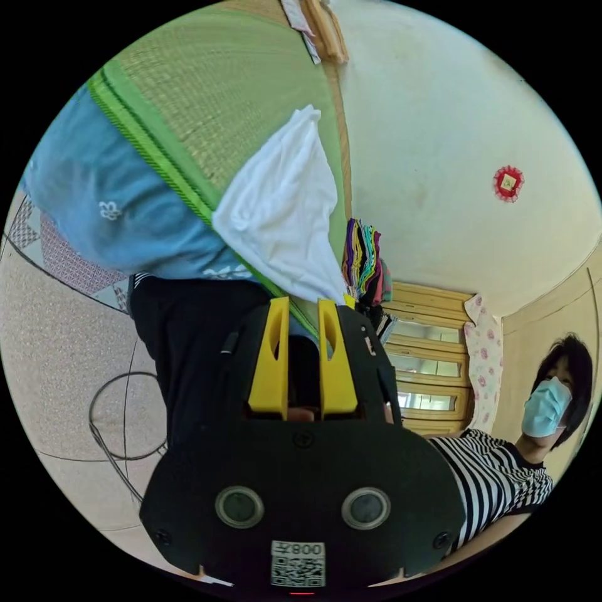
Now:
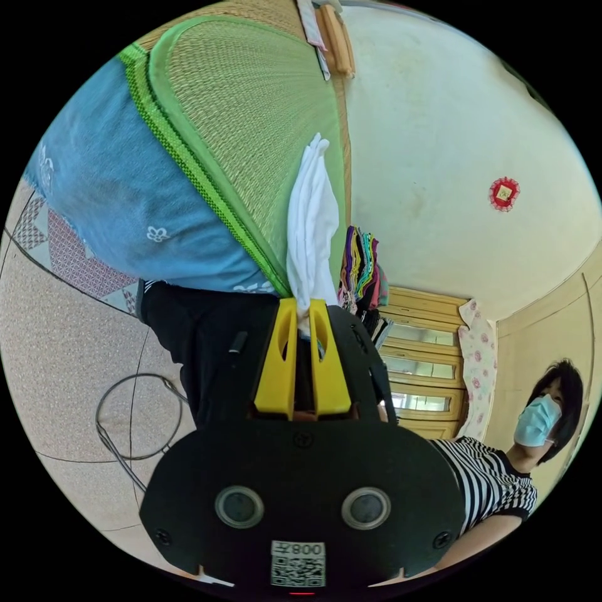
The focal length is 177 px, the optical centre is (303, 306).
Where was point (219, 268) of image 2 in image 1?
[177, 246]
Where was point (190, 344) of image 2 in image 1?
[161, 338]
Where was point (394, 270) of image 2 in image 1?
[397, 265]
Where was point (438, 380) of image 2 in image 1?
[443, 378]
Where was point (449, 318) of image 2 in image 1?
[455, 314]
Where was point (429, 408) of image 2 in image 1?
[433, 407]
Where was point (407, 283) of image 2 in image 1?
[411, 278]
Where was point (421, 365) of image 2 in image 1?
[425, 363]
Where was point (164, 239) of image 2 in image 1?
[117, 215]
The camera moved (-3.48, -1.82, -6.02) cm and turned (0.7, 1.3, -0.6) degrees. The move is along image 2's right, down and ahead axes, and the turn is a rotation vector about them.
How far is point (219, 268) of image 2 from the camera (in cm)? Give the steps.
Match in image 1: (177, 246)
Lens distortion: too large to triangulate
Depth ~ 23.4 cm
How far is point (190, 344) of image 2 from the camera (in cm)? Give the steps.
Match in image 1: (161, 338)
Lens distortion: too large to triangulate
Depth ~ 29.9 cm
